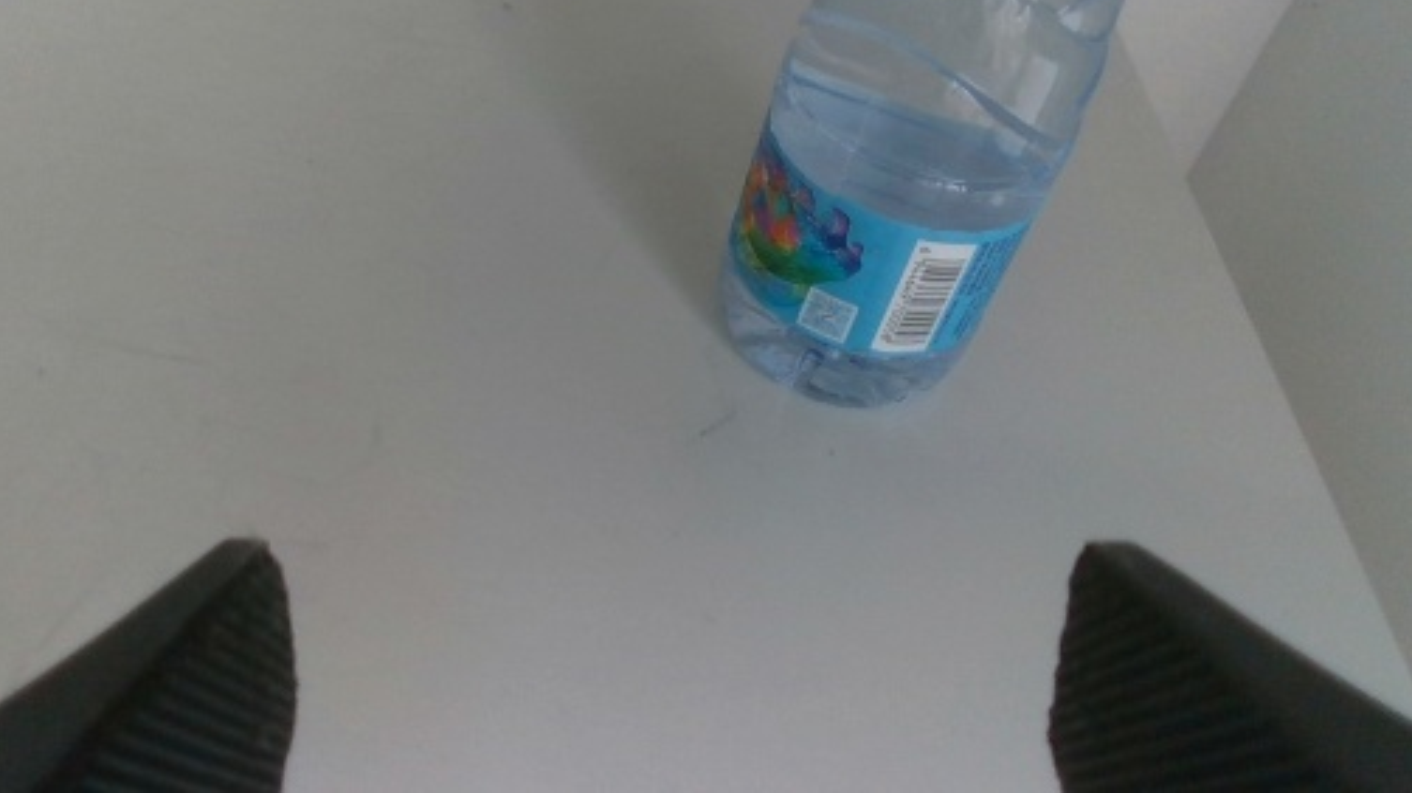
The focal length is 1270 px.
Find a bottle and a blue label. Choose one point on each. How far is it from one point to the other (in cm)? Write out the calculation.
Bottle: at (943, 60), depth ~ 25.2 cm
Blue label: at (876, 282), depth ~ 27.4 cm
Offset across the image ~ 4.5 cm
Depth offset = 27.4 - 25.2 = 2.2 cm
Straight-line distance = sqrt(offset across the image**2 + depth offset**2) = sqrt(4.5**2 + 2.2**2) = 5.0 cm
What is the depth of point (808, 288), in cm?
28.4
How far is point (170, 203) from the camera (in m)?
0.314
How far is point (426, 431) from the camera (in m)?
0.278
